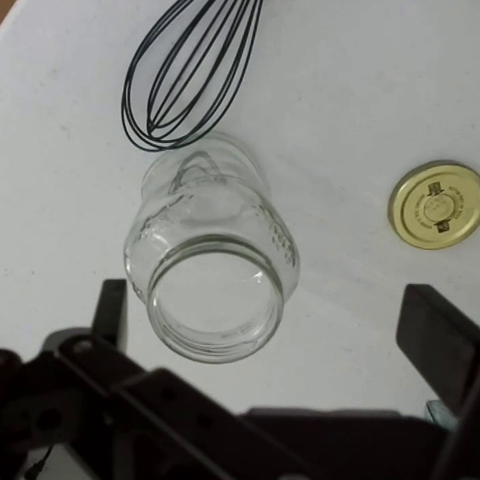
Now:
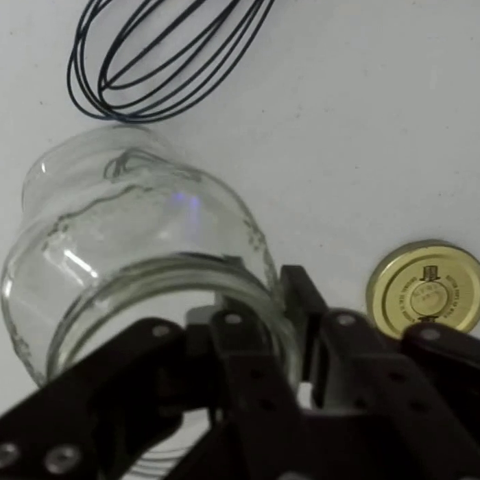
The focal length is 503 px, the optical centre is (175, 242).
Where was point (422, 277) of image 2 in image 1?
[429, 193]
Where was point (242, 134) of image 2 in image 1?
[260, 125]
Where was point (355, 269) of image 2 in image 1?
[375, 200]
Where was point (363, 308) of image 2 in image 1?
[390, 228]
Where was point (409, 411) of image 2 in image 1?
on the gripper
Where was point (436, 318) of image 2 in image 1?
[449, 221]
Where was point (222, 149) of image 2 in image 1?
[248, 140]
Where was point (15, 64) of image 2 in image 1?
[84, 123]
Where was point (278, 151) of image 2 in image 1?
[291, 129]
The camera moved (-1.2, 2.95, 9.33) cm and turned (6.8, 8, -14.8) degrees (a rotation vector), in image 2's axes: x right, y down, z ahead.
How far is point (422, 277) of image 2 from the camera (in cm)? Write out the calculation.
In image 1: (429, 193)
Lens distortion: small
Without the rotation = (429, 193) rotated by (-6.8, -8, 14.8) degrees = (344, 307)
Shift in x = 344 - 422 = -78 px
Pixels from centre = 344 - 175 = 169 px
Depth = (focal length · move right - pixels from centre · move ahead) / shift = (503 · (-1.2) - 169 · 9.33) / (-78) = (-603.6 - 1576.77) / (-78) = -2180.37 / (-78) = 28.0 cm
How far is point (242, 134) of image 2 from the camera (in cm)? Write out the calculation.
In image 1: (260, 125)
Lens distortion: small
Without the rotation = (260, 125) rotated by (-6.8, -8, 14.8) degrees = (207, 203)
Shift in y = 203 - 134 = 69 px
Pixels from centre = 203 - 242 = -39 px
Depth = (focal length · move down - pixels from centre · move ahead) / shift = (503 · 2.95 - (-39) · 9.33) / 69 = (1483.85 - (-363.87)) / 69 = 1847.72 / 69 = 26.8 cm
